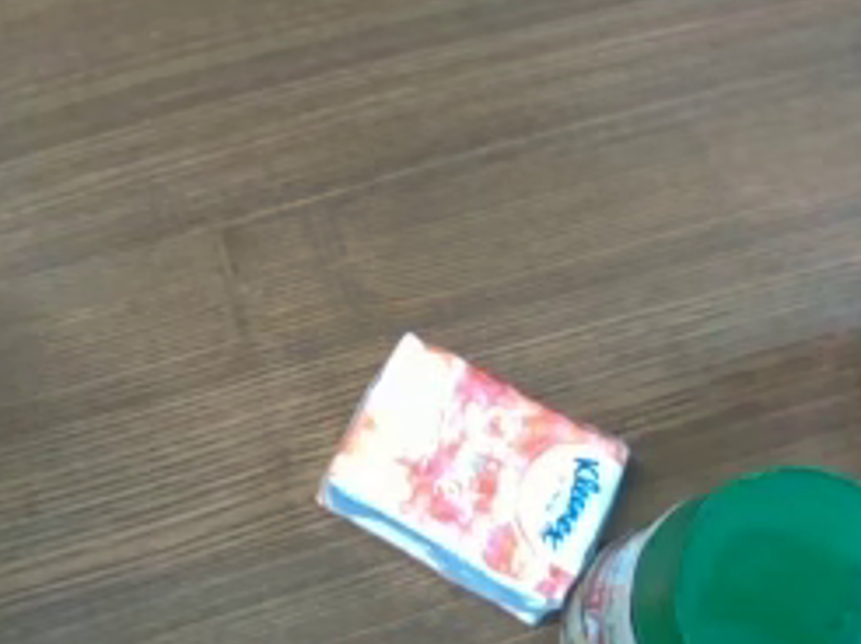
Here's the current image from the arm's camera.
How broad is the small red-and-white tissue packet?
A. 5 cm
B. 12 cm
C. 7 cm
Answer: C
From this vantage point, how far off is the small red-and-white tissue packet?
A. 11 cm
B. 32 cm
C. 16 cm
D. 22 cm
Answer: B
